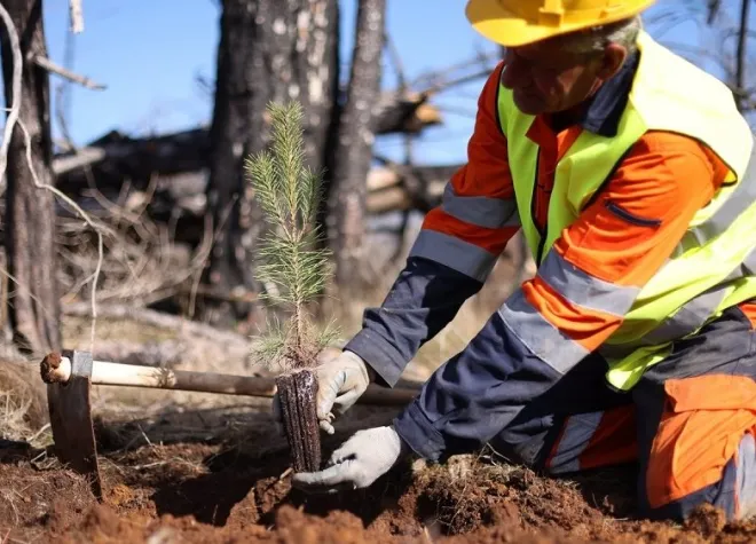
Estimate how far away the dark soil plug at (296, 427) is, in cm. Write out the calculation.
Endpoints: (296, 371), (302, 472)
Real span ≈ 28.3 cm
Span in the image = √((302 − 296)² + (472 − 371)²) = 101 px
Focal length ≈ 930 px
Depth = focal length × real span / span in the image = 930 × 28.3 / 101 = 260.6 cm
